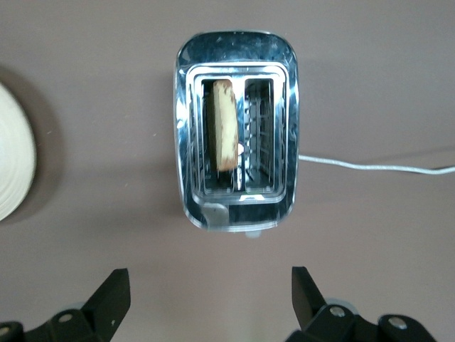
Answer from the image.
object width the toaster at (x=237, y=127) = 6.0 inches
max dimension of the toaster at (x=237, y=127) = 9.7 inches
depth to the toast at (x=225, y=134) = 11.6 inches
